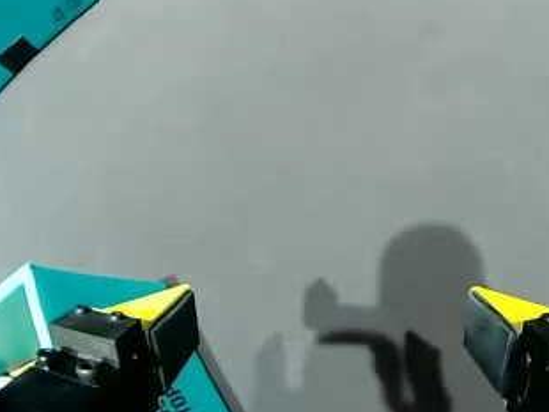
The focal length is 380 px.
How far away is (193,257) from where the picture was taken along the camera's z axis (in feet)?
0.974

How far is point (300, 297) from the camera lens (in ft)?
0.870

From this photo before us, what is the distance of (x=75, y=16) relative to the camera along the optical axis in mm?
429

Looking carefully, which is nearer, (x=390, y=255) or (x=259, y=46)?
(x=390, y=255)

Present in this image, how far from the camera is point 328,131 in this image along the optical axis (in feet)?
0.936

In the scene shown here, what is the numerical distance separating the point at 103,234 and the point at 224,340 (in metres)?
0.152

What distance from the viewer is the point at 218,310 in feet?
0.924

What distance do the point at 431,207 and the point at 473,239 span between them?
0.127ft

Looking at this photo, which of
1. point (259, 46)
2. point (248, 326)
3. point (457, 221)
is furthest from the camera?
point (259, 46)

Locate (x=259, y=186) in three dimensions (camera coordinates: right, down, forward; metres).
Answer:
(-0.012, -0.015, 0.293)

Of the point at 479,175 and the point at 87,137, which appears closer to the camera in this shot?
the point at 479,175

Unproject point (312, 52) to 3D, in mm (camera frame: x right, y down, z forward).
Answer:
(30, -133, 306)

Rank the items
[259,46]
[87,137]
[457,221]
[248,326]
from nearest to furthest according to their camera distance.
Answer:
1. [457,221]
2. [248,326]
3. [259,46]
4. [87,137]

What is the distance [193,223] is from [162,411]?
152 mm

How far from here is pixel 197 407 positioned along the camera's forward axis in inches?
9.03

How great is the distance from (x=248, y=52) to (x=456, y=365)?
312 millimetres

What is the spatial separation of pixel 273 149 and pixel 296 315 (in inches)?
5.08

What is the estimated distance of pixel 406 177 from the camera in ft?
0.851

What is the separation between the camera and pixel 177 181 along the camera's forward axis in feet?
1.038

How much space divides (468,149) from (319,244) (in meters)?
0.132

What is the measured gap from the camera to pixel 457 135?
9.99 inches

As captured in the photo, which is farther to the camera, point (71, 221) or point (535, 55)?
point (71, 221)

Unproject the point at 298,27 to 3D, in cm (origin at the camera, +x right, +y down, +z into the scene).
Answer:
(1.7, -16.3, 31.6)
